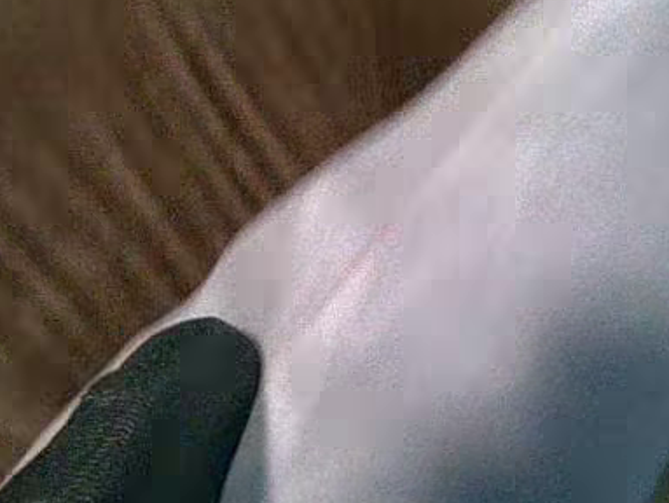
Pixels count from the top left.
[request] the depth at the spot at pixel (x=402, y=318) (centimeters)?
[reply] 8.5 centimeters
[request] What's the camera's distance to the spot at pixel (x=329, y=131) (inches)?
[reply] 20.6 inches
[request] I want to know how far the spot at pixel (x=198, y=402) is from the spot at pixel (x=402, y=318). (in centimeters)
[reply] 2.6 centimeters
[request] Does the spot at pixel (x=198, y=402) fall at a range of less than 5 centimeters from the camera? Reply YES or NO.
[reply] NO
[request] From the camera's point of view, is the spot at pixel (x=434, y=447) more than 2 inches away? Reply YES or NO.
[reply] YES
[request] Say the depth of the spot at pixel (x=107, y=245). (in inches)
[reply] 20.4 inches
